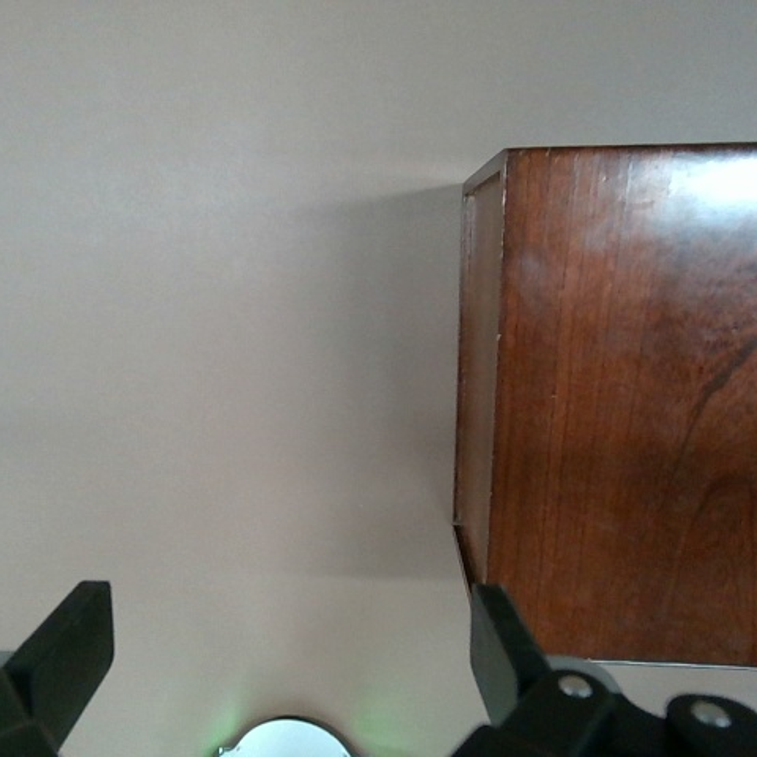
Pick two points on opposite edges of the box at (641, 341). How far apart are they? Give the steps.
Real size ≈ 33.7 cm
Opposite edges: (641, 147), (641, 658)
Size in pixels = 658 - 147 = 511 px
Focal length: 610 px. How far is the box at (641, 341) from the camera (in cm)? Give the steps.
Depth = focal length × real size / size in pixels = 610 × 33.7 / 511 = 40.2 cm
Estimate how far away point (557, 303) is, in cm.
37.6
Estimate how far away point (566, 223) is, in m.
0.366
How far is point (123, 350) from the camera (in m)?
0.631
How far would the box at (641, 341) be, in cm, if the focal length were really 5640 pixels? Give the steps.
Depth = focal length × real size / size in pixels = 5640 × 33.7 / 511 = 372.0 cm
